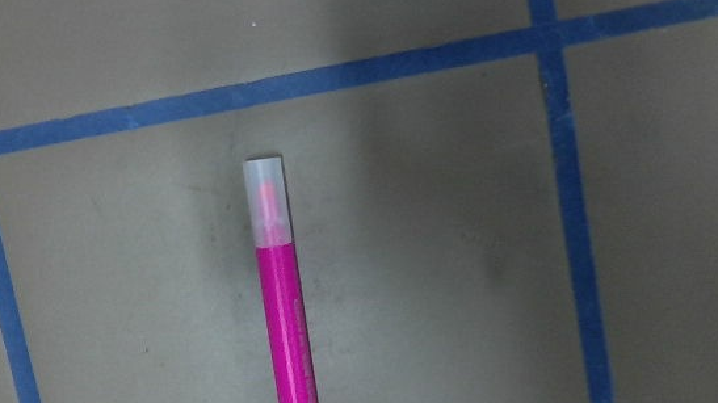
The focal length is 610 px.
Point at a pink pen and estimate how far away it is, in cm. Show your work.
Position in the image: (263, 173)
Edges: (267, 319), (303, 314)
Span in pixels = √((303 − 267)² + (319 − 314)²) = 36 px
Physical span ≈ 1.5 cm
Depth = focal length × physical span / span in pixels = 610 × 1.5 / 36 = 25.4 cm
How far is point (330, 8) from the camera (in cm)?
24.1
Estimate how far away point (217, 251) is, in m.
0.256
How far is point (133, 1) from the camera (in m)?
0.245
